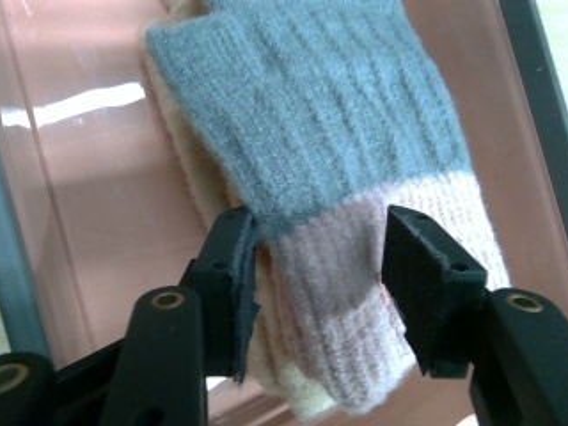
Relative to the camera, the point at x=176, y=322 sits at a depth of 6.2 centimeters.
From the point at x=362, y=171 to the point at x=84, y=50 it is 13.0 centimeters.
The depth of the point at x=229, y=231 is 8.2 centimeters.
